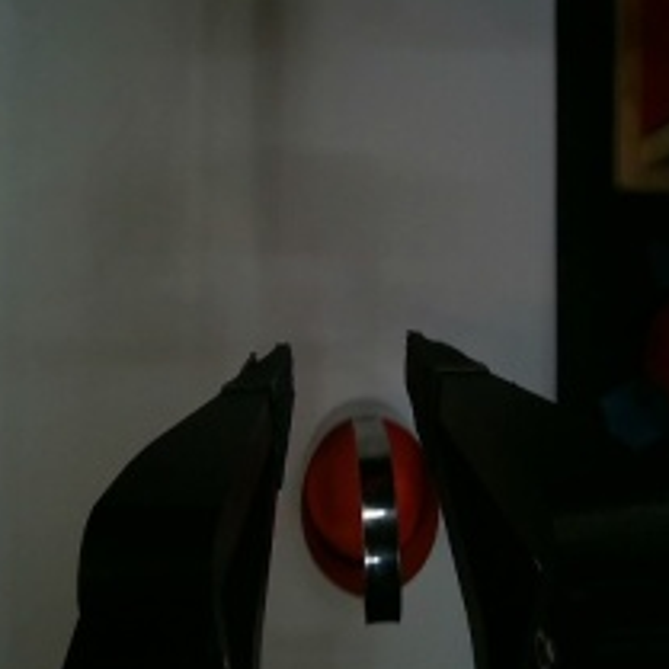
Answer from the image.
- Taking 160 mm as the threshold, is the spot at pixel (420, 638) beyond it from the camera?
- yes
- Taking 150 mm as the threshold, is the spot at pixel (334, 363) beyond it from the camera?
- yes
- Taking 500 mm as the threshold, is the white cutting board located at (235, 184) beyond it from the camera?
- no
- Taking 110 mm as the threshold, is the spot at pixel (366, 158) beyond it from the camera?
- yes
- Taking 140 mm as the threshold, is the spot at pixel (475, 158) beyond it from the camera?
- yes
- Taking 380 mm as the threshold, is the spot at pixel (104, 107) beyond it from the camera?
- no
